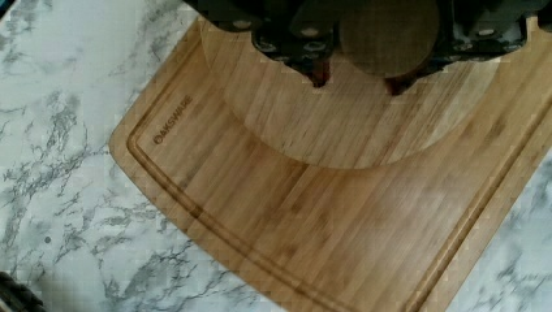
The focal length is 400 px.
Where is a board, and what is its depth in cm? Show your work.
Position in the image: (353, 238)
Edges: (118, 164), (529, 174)
Size in the image = √((529 − 118)² + (174 − 164)²) = 411 px
Physical size ≈ 32.2 cm
Depth = focal length × physical size / size in the image = 400 × 32.2 / 411 = 31.3 cm
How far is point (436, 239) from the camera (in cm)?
28.7
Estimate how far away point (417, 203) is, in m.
0.29
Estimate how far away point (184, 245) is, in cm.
33.7
